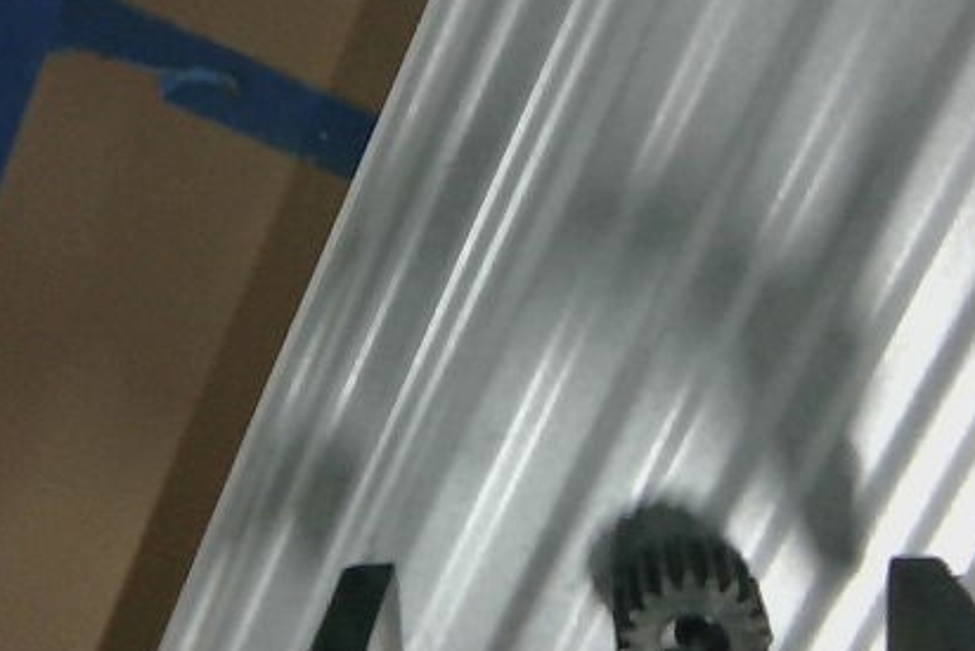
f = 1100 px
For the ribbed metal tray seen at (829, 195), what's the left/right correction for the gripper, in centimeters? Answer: Roughly 2.5 centimeters right for the ribbed metal tray seen at (829, 195).
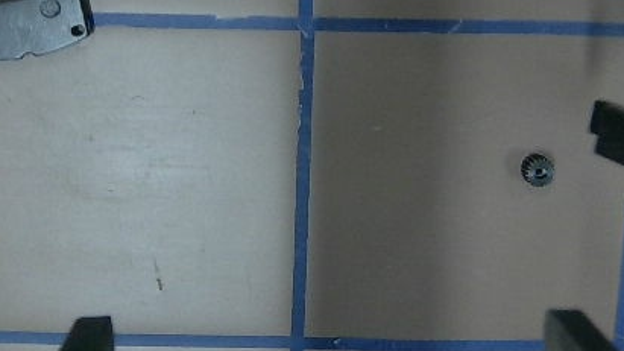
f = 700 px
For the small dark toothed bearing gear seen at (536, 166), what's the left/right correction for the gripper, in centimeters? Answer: Roughly 17.4 centimeters right for the small dark toothed bearing gear seen at (536, 166).
